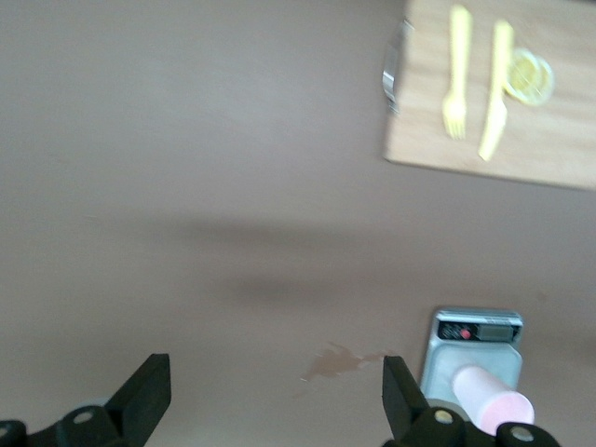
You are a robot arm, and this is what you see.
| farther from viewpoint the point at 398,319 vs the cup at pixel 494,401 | the point at 398,319 |
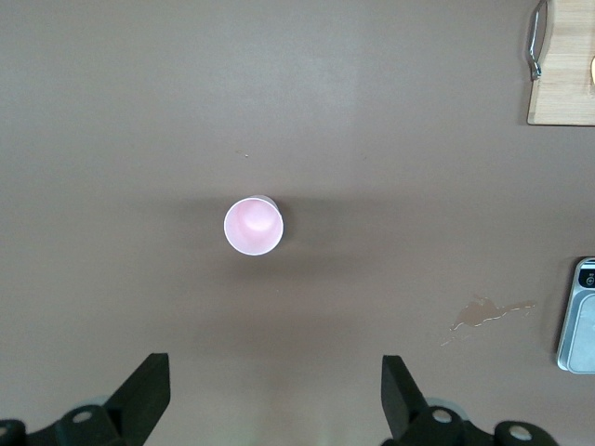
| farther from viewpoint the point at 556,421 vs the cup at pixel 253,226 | the point at 556,421 |
